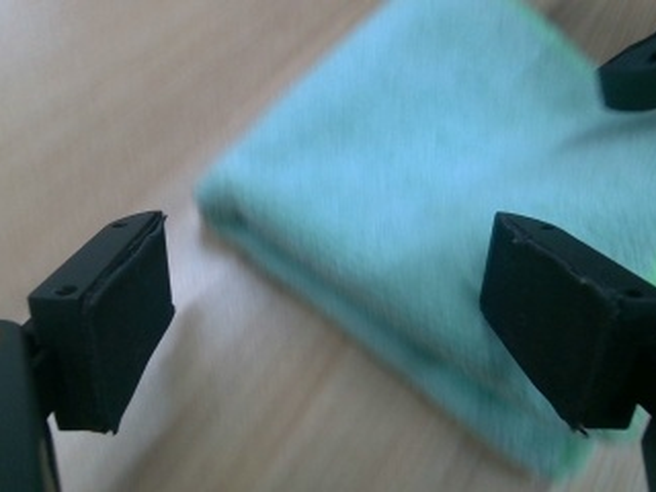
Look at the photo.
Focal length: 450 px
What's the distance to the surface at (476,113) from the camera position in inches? 5.6 inches
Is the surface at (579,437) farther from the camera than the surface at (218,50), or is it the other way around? the surface at (218,50)
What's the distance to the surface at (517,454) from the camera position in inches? 4.9 inches
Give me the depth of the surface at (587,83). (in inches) 6.0 inches
